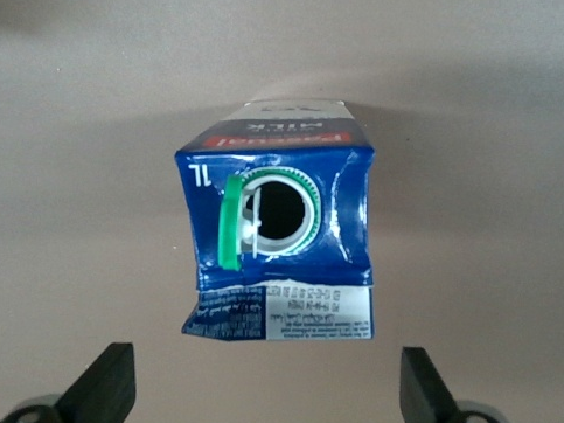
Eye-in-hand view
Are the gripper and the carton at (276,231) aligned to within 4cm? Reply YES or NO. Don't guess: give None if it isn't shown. NO
